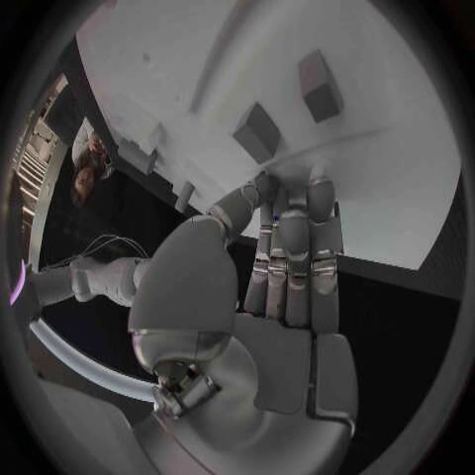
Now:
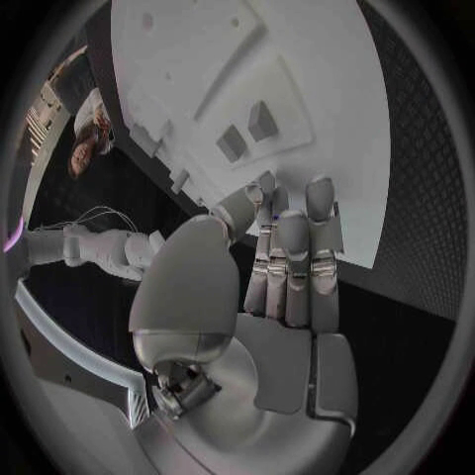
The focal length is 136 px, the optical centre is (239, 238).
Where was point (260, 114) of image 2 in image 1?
[325, 71]
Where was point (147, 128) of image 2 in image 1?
[137, 140]
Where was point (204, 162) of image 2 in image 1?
[211, 169]
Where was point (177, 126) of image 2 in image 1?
[171, 128]
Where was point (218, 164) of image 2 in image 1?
[231, 168]
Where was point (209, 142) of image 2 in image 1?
[216, 141]
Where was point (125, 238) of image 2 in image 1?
[133, 266]
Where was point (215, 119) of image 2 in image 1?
[224, 101]
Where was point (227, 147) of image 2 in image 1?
[253, 140]
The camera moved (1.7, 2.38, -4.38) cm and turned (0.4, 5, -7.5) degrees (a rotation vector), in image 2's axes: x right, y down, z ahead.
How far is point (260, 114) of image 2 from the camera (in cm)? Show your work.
Same point in image 1: (325, 71)
Lens distortion: too large to triangulate
Depth by eye ≈ 7.2 cm
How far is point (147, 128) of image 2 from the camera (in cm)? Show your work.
Same point in image 1: (137, 140)
Lens distortion: too large to triangulate
Depth by eye ≈ 17.2 cm
